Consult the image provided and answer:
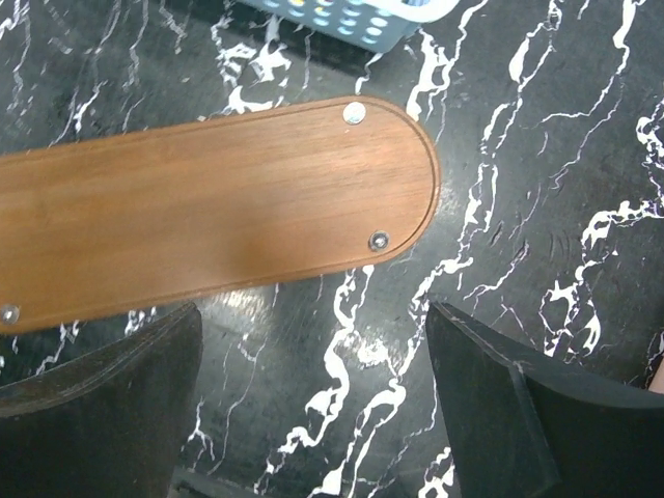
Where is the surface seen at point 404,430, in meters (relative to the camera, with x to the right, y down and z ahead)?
(0.051, 0.128, 0.318)

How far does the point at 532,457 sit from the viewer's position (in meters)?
0.070

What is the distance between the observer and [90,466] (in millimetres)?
68

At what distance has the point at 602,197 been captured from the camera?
31.2 cm

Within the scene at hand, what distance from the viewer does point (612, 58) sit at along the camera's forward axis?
301mm

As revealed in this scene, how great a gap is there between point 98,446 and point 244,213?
0.199 meters

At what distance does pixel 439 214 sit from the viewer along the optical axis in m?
0.302

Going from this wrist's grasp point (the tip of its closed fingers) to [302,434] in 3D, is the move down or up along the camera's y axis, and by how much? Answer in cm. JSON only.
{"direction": "down", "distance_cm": 10.8}

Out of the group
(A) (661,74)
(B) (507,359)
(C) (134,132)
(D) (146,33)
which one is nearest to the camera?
(B) (507,359)

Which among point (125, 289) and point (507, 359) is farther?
point (125, 289)

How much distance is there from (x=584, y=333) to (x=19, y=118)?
40.1cm

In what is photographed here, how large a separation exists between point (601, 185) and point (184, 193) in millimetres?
275

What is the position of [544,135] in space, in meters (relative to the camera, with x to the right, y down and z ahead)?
(0.141, -0.076, 0.303)

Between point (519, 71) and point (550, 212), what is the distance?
0.315ft

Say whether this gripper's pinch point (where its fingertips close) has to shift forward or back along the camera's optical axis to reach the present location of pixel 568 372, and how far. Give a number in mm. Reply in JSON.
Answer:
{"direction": "back", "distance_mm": 60}

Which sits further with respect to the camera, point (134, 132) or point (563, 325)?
point (563, 325)

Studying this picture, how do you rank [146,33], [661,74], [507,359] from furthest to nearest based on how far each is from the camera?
[661,74], [146,33], [507,359]

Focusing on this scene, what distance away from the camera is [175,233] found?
26.0 cm

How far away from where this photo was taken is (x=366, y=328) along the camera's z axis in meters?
0.306

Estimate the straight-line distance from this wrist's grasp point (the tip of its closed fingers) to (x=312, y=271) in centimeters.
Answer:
12.1

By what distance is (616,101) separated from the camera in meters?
0.305

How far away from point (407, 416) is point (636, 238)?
20.4 centimetres

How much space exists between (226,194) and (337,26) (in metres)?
0.115

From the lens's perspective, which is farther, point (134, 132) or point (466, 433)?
point (134, 132)

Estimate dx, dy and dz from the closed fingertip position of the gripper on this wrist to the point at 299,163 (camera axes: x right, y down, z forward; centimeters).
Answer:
(-1.4, -7.0, 11.3)

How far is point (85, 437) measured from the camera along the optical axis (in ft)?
0.219

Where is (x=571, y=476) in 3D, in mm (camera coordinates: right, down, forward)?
(33, 31, 62)
